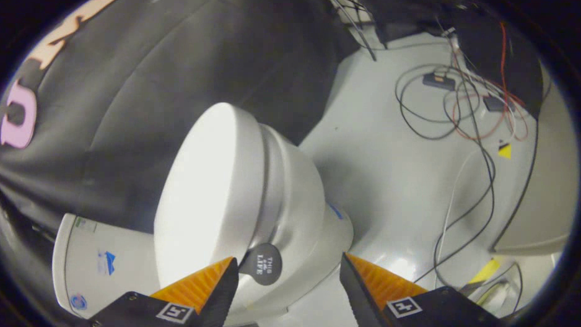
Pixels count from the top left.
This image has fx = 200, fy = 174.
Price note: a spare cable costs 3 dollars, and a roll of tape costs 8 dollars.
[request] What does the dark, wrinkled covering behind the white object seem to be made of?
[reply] It seems to be made of black fabric or plastic sheeting.
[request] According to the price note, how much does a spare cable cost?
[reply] A spare cable costs 3 dollars.
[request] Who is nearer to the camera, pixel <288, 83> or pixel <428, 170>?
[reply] Pixel <428, 170>
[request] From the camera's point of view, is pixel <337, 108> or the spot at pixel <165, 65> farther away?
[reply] Pixel <337, 108>
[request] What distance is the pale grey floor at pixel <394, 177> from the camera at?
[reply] About 515 mm
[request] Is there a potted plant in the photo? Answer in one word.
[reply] No
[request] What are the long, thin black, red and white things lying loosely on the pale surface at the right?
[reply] Cables or wires
